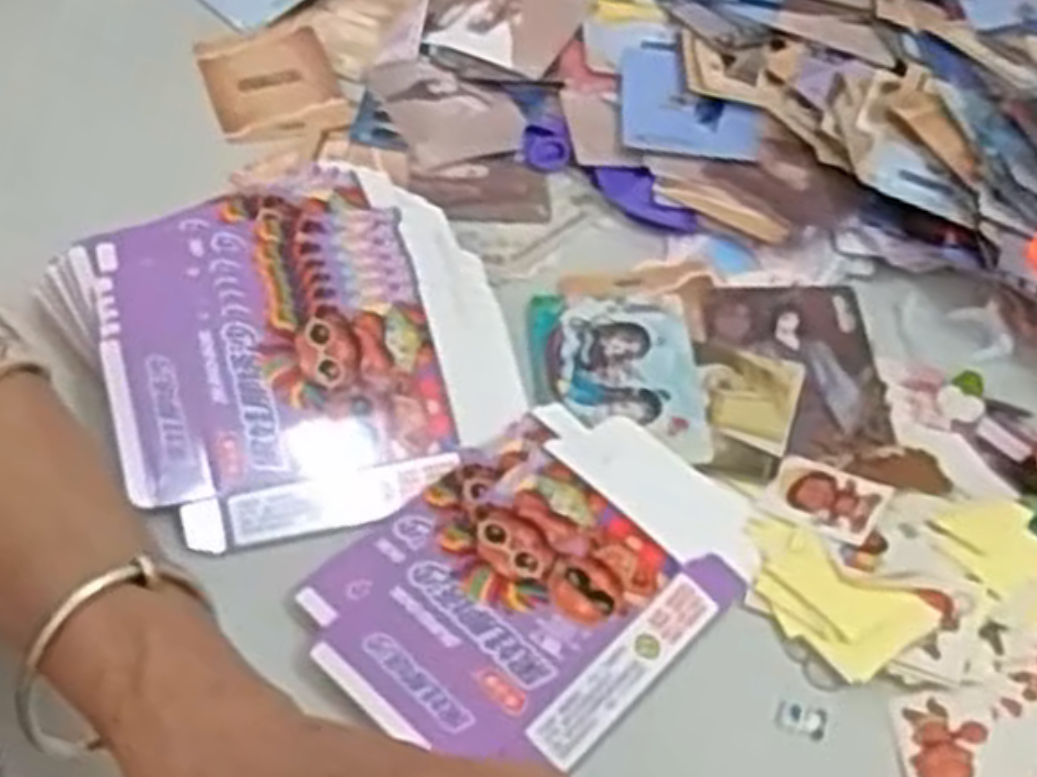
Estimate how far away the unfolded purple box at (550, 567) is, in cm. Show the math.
Opposite edges: (383, 731), (668, 447)
Actual span ≈ 13.5 cm
Span in the image = √((668 − 383)² + (731 − 447)²) = 402 px
Focal length ≈ 1350 px
Distance from the camera = focal length × actual span ÷ span in the image = 1350 × 13.5 ÷ 402 = 45.3 cm
